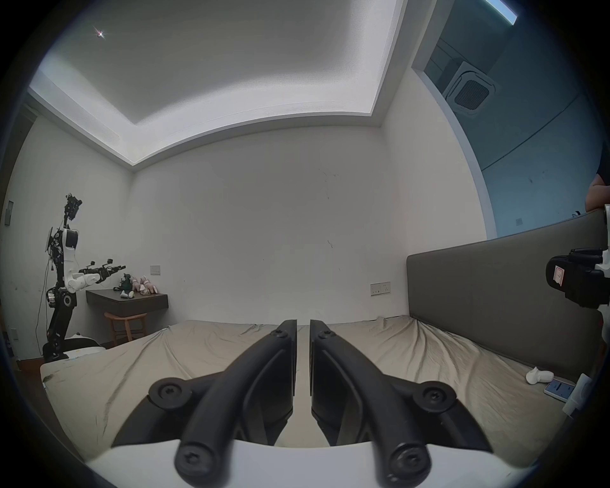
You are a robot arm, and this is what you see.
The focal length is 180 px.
depth of point (381, 356) (cm) ... 72
depth of point (319, 274) (cm) ... 143
depth of point (370, 250) (cm) ... 143
depth of point (275, 309) (cm) ... 140
depth of point (349, 285) (cm) ... 140
depth of point (200, 183) (cm) ... 159
point (370, 250) → point (378, 223) length (cm) ... 25
